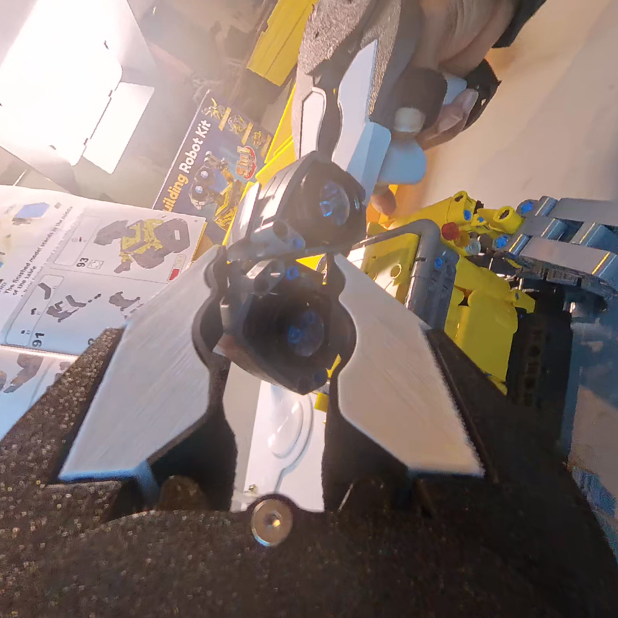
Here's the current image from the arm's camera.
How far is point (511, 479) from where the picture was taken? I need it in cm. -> I'd estimate 6.6 centimetres.
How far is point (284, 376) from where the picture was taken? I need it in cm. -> I'd estimate 12.4 centimetres.
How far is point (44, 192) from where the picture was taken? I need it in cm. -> I'd estimate 37.6 centimetres.
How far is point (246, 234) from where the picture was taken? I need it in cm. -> I'd estimate 13.3 centimetres.
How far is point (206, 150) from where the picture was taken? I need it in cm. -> I'd estimate 62.8 centimetres.
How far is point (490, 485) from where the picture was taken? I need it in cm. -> I'd estimate 6.5 centimetres.
